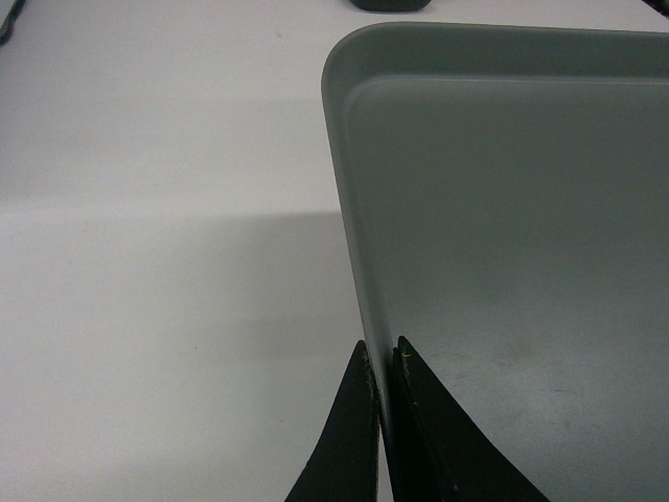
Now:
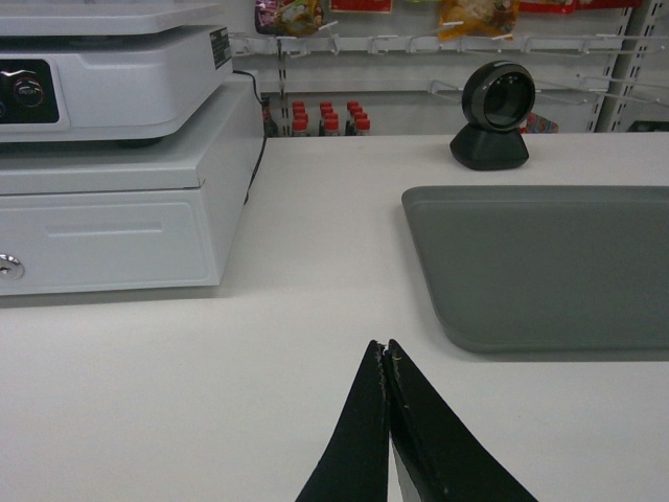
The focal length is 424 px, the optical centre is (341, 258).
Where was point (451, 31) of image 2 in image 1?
out of view
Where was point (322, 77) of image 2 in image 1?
out of view
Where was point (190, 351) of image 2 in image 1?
out of view
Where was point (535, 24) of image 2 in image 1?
out of view
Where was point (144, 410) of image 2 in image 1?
out of view
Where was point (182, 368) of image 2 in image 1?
out of view
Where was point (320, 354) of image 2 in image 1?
[62, 323]
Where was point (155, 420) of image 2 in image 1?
out of view
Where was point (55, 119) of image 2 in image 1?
out of view
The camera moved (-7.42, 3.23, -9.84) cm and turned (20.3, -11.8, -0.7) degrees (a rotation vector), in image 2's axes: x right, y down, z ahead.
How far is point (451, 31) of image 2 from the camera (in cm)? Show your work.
Match in image 1: out of view, so can't triangulate
Depth ≈ 107.9 cm
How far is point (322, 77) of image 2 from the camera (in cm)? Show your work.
Match in image 1: out of view, so can't triangulate
Depth ≈ 114.8 cm
